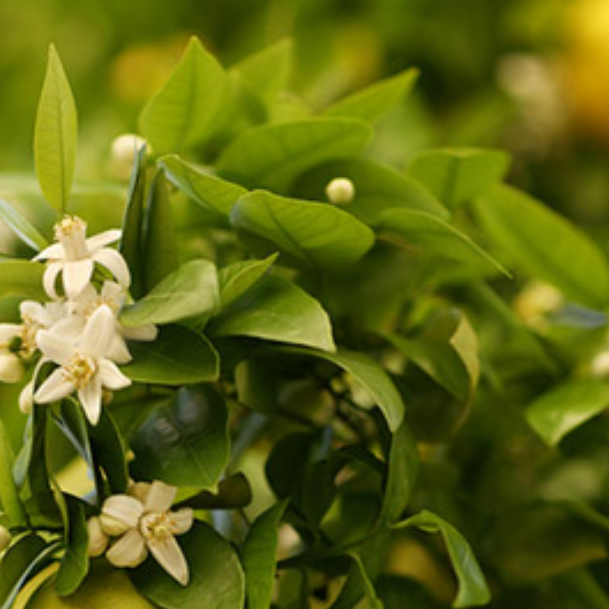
the white blossom near (84,361) span across (millimetres): 34
distance from the green leaf near (259,591) to the glossy green leaf near (56,134) (millimetres): 172
the green leaf near (259,591) distance from viewpoint (millimetres): 839
